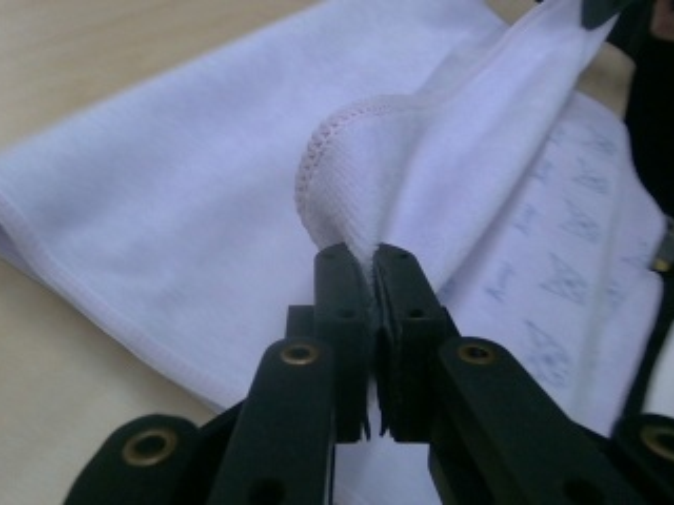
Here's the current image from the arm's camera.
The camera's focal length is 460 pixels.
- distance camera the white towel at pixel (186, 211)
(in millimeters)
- about 184 mm
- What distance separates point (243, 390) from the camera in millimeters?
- about 146 mm
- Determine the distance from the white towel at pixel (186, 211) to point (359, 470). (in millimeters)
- about 117 mm
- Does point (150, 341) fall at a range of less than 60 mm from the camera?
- no
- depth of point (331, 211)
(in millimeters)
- about 131 mm
